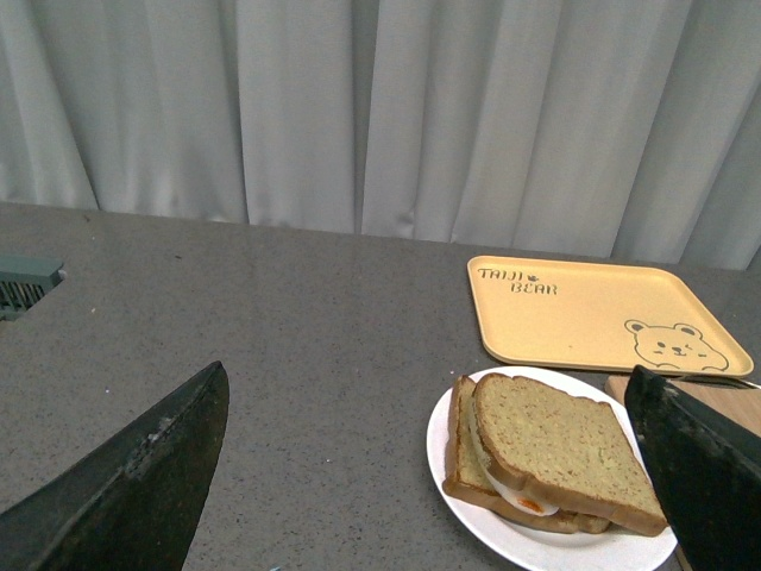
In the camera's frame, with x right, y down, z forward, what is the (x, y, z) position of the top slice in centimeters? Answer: (12.7, 11.2, 34.5)
